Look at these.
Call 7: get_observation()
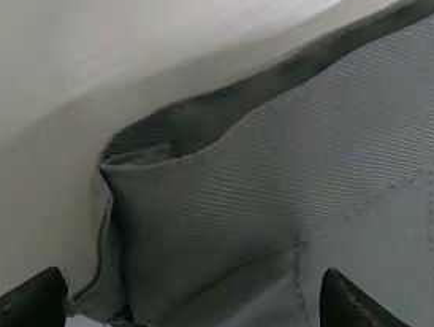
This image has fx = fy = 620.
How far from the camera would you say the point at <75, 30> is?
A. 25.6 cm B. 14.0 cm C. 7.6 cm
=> B.
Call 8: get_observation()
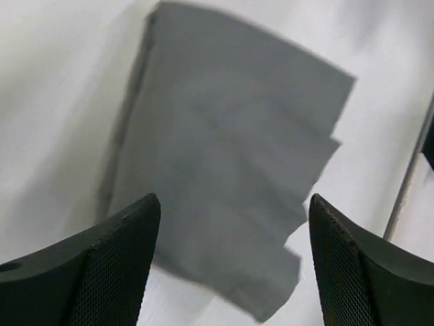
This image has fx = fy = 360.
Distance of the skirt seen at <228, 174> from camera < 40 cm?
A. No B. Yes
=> B.
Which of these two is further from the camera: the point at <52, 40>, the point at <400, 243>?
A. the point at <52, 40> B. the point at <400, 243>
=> B.
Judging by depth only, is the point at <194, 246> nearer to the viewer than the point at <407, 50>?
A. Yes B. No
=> A.
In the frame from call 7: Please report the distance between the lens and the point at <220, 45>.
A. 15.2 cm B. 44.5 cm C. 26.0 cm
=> A.
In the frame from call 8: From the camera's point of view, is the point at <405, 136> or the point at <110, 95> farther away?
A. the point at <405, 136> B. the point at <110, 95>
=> A.
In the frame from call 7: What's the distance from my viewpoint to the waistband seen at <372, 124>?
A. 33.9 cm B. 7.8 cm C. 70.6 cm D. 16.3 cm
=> D.
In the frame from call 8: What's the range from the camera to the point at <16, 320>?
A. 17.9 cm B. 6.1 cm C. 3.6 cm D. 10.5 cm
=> B.
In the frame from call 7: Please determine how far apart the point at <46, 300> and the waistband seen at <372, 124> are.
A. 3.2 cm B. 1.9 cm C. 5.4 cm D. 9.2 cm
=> D.
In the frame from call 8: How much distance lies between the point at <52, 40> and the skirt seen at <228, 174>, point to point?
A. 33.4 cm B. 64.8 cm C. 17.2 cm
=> C.
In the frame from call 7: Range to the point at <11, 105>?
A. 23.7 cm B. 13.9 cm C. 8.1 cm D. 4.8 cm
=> B.
